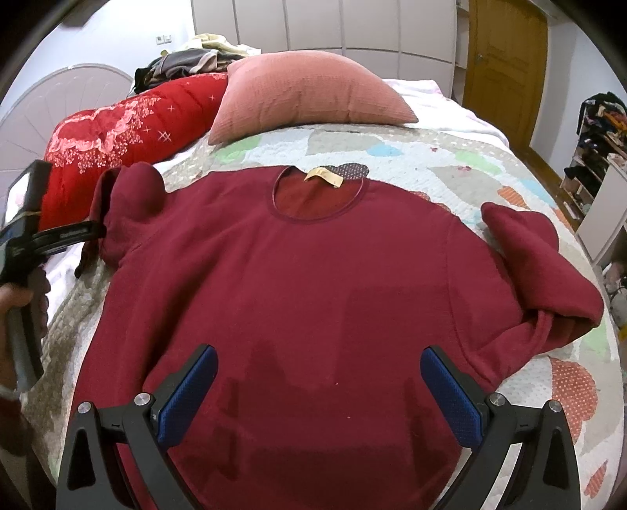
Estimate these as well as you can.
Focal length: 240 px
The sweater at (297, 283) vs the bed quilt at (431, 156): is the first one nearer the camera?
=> yes
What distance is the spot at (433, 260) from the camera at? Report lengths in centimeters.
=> about 18.6 cm
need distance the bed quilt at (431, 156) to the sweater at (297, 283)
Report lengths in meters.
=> about 0.311 m
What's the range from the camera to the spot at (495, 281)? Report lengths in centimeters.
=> about 16.7 cm
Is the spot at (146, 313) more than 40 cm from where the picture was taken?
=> no
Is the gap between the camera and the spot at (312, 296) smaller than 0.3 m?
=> yes
